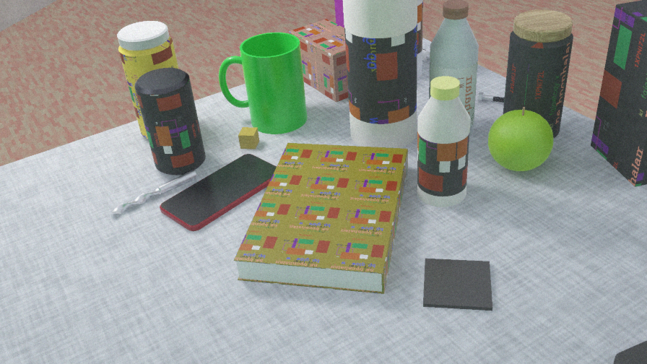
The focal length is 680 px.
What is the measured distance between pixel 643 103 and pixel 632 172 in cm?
8.6

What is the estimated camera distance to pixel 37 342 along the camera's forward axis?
647 mm

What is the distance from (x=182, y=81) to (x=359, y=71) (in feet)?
0.699

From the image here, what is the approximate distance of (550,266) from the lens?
67.9 cm

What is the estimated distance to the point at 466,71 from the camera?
0.824 m

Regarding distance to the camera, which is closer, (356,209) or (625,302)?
(625,302)

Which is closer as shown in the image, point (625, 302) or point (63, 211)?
point (625, 302)

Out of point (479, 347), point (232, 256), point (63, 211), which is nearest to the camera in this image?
point (479, 347)

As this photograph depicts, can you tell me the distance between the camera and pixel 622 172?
791 millimetres

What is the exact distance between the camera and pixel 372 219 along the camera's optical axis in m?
0.717

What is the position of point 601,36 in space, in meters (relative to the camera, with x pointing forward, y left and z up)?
(2.641, -1.084, 0.567)

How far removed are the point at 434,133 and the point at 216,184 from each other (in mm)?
275

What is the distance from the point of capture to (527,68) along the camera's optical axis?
80.1 centimetres

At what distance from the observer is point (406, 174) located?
821 millimetres

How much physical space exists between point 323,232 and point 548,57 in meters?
0.336

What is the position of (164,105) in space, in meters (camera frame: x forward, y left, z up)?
(0.802, 0.188, 0.090)

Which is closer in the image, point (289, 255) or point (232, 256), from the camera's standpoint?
point (289, 255)

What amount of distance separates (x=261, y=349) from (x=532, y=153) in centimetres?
38.1

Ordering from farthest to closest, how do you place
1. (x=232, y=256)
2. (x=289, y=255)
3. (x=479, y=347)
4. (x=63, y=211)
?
(x=63, y=211), (x=232, y=256), (x=289, y=255), (x=479, y=347)

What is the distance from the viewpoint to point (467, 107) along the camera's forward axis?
2.805ft

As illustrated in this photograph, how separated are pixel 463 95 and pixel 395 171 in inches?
5.63

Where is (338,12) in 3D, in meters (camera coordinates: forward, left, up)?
(2.695, -0.059, 0.673)

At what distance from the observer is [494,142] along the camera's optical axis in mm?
793
